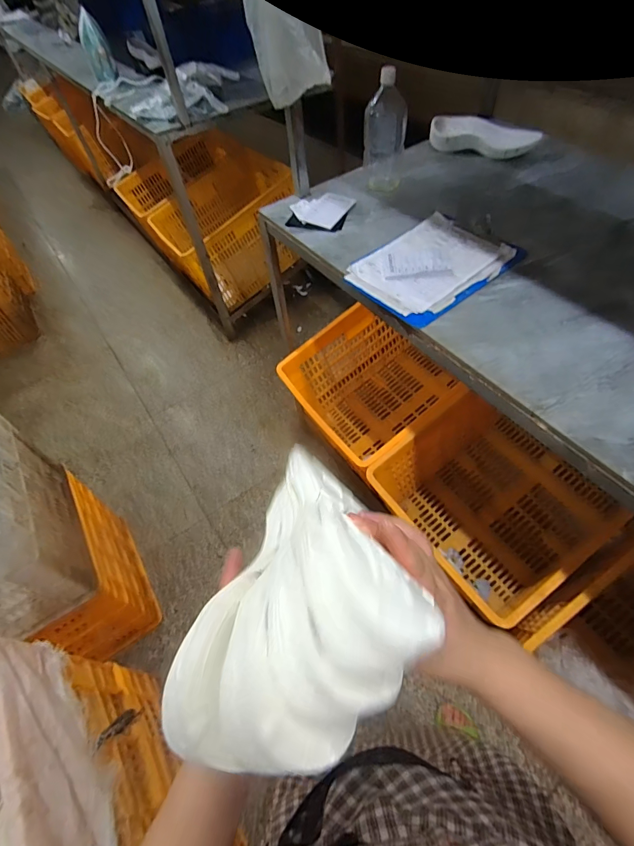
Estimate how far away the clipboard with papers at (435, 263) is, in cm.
78.2
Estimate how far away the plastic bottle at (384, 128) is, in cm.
92.3
